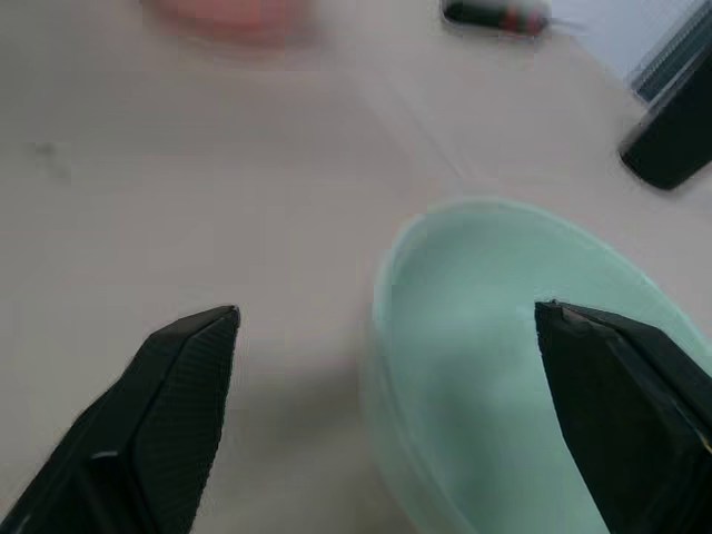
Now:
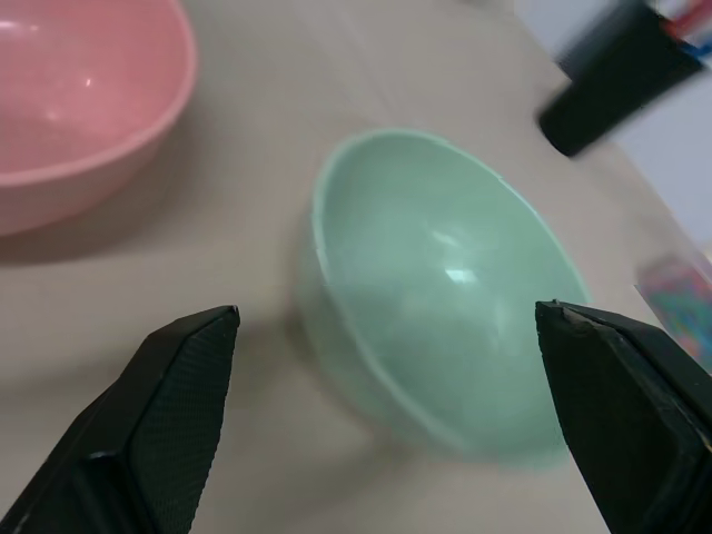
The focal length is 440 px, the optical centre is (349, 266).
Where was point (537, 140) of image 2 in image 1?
[624, 179]
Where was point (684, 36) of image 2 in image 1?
out of view
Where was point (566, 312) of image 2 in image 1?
on the gripper
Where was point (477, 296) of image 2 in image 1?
hidden
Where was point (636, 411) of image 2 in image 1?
on the gripper
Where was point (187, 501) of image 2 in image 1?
on the gripper
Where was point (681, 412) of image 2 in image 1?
on the gripper
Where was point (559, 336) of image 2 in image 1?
on the gripper
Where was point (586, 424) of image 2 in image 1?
on the gripper
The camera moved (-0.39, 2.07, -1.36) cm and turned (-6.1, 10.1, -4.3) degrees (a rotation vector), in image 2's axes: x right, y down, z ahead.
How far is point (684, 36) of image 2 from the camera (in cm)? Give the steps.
Match in image 1: out of view, so can't triangulate
Estimated depth ≈ 34.9 cm
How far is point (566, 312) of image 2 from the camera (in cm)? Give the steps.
Match in image 1: it moves with the camera, so can't triangulate
Estimated depth ≈ 9.1 cm
